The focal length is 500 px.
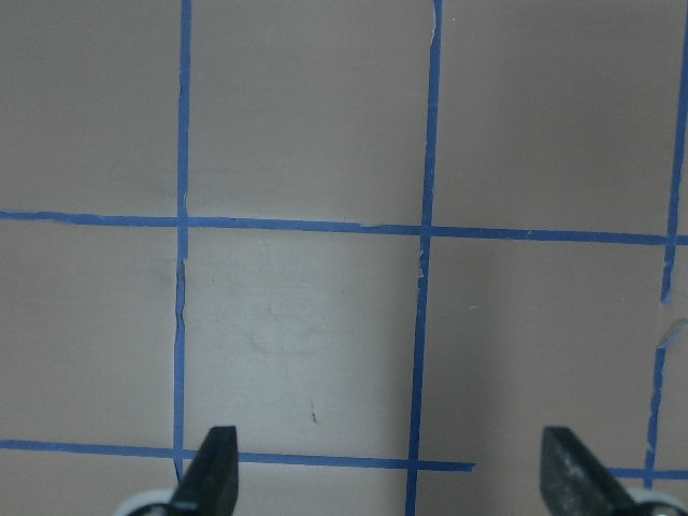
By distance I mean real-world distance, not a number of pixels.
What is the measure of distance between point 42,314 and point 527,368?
495mm

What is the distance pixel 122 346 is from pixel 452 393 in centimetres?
33.9

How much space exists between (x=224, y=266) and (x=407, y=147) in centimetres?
21.6

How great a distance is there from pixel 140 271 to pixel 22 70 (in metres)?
0.227

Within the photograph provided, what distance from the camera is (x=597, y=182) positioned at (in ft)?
1.593

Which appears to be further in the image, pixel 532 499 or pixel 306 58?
pixel 532 499

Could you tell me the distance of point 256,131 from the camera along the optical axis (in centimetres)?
48.6

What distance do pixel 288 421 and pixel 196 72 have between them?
0.360 metres

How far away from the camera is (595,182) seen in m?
0.485

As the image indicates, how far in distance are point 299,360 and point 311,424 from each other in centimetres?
6.7

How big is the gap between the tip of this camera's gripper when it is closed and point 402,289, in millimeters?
340

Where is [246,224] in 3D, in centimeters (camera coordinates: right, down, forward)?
(-10.1, -3.3, 49.4)

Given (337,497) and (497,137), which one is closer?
(497,137)

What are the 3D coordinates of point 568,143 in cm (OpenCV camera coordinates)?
(21.3, -11.0, 48.3)

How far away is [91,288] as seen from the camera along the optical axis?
50.2 cm

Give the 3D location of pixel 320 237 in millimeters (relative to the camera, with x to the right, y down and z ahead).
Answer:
(-28, -20, 493)

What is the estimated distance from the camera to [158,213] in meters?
0.494

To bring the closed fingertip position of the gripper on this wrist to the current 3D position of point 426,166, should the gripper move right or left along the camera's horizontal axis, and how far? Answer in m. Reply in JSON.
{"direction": "right", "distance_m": 0.064}

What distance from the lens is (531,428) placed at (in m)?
0.507

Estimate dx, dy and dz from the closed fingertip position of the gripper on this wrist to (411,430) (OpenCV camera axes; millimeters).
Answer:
(52, 119, 348)

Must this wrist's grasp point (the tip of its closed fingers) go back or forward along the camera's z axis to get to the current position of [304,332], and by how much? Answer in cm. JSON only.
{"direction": "forward", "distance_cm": 34.1}

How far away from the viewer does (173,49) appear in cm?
48.1

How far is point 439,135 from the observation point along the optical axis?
0.484 meters

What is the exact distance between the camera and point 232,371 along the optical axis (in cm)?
50.6
